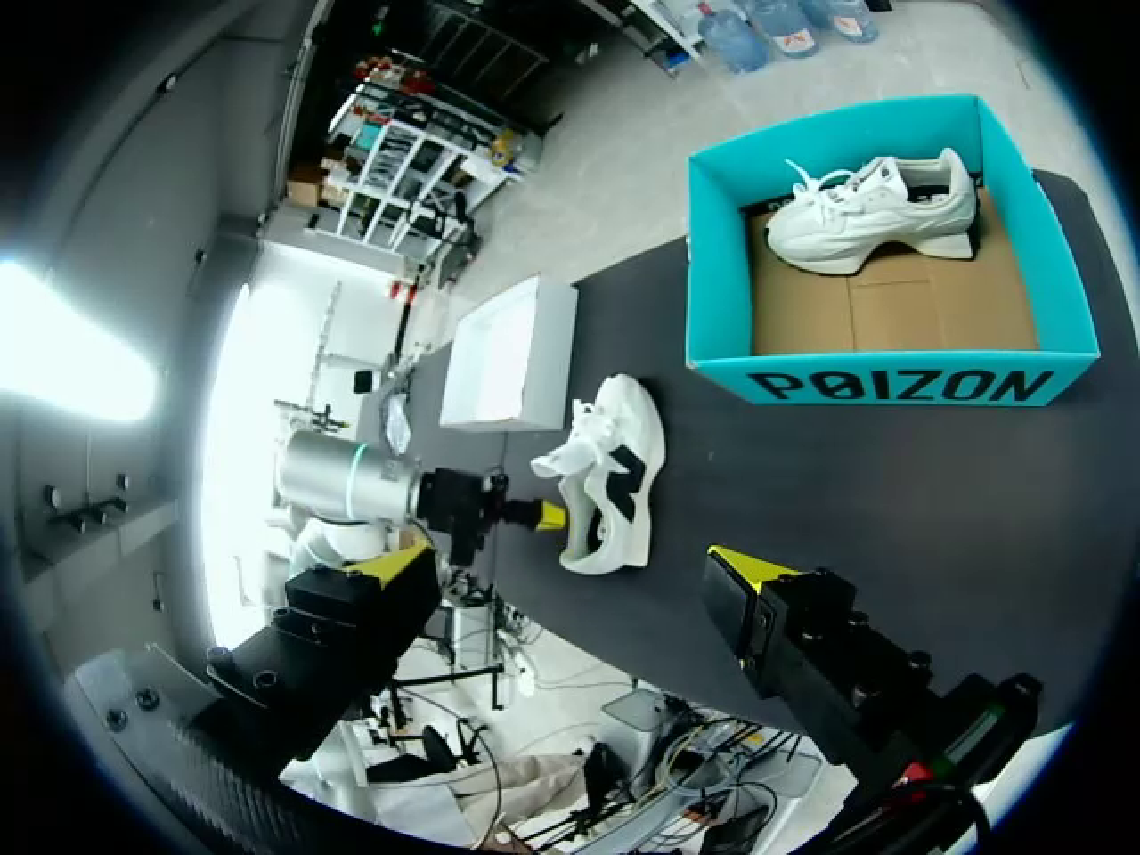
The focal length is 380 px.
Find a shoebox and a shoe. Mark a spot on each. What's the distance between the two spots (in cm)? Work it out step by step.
Shoebox: pixel (891, 378), depth ≈ 23.1 cm
Shoe: pixel (615, 471), depth ≈ 49.7 cm
Offset in the image plane ≈ 23.4 cm
Depth offset = 49.7 - 23.1 = 26.6 cm
Straight-line distance = √(offset in the image plane² + depth offset²) = √(23.4² + 26.6²) = 35.4 cm
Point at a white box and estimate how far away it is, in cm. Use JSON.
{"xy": [508, 353], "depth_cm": 90.1}
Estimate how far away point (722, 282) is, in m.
0.390
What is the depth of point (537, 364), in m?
0.670
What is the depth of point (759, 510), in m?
0.405
